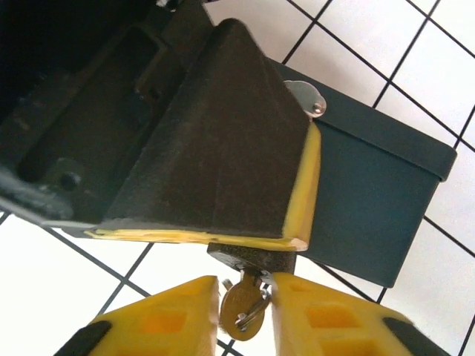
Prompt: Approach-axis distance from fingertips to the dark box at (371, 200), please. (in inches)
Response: 1.9 inches

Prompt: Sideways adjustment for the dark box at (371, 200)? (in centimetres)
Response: right 6.0 centimetres

